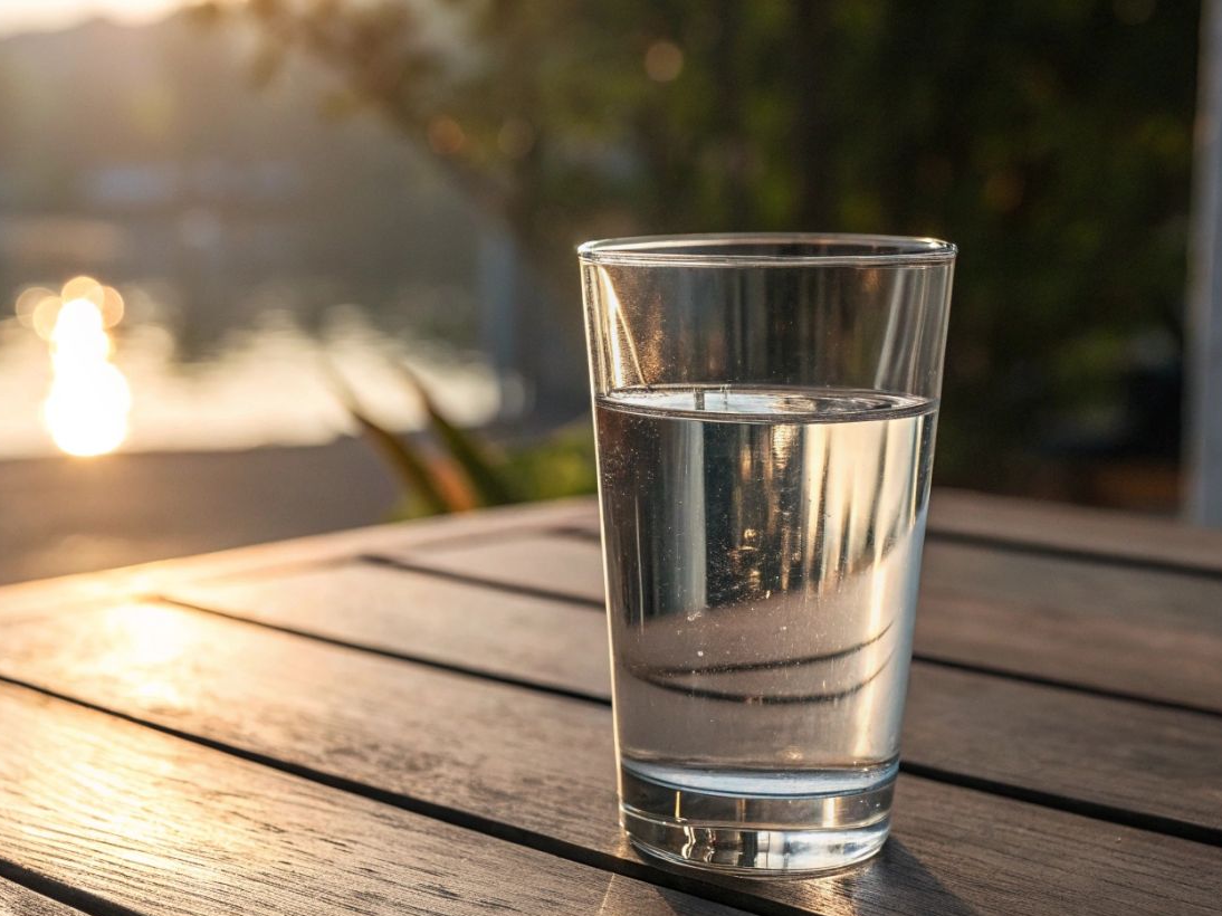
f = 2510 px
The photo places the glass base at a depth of 596mm.
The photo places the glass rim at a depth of 599mm.
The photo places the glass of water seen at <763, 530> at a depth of 587mm.
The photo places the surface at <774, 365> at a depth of 598mm.
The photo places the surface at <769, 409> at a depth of 593mm.
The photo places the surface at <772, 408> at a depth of 594mm.
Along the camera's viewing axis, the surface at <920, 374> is 602mm out.
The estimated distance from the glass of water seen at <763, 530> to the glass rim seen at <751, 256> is 66mm.
